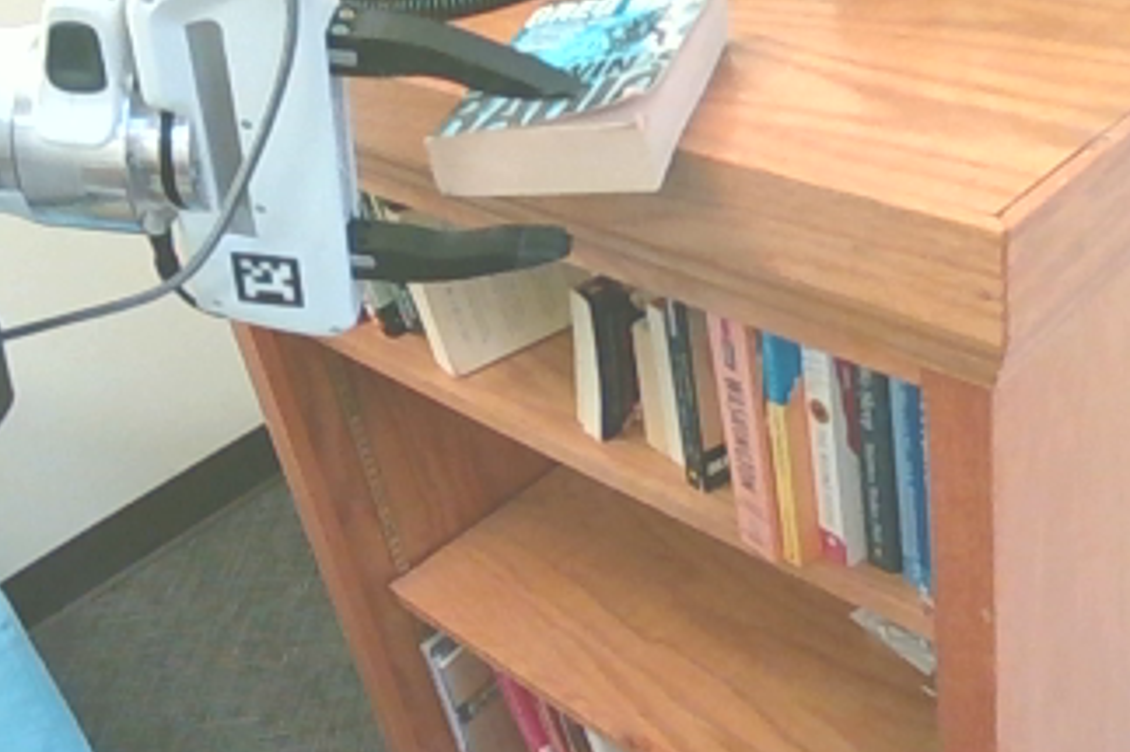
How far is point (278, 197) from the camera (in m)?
0.601
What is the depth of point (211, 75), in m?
0.561
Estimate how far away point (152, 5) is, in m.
0.528
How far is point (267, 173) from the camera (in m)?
0.592
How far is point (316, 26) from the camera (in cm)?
54.3
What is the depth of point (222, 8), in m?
0.535
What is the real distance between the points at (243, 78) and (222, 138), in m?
0.036
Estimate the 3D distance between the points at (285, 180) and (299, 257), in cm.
4.4
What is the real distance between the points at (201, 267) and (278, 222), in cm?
5.0
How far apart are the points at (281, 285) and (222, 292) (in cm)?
2.9
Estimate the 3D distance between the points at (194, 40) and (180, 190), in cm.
6.8
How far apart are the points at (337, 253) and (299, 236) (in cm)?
1.9
